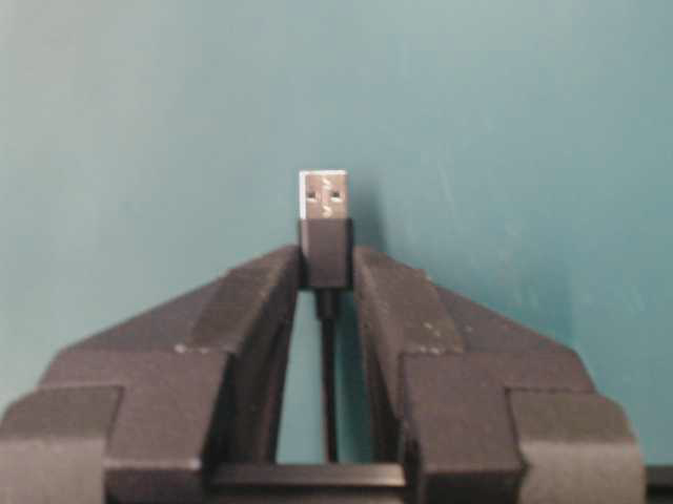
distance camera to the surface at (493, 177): 0.157 m
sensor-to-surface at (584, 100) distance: 0.156 m
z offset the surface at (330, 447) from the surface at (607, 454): 0.097 m
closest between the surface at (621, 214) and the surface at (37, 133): the surface at (621, 214)
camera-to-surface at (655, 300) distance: 0.145 m
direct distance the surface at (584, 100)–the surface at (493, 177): 0.027 m
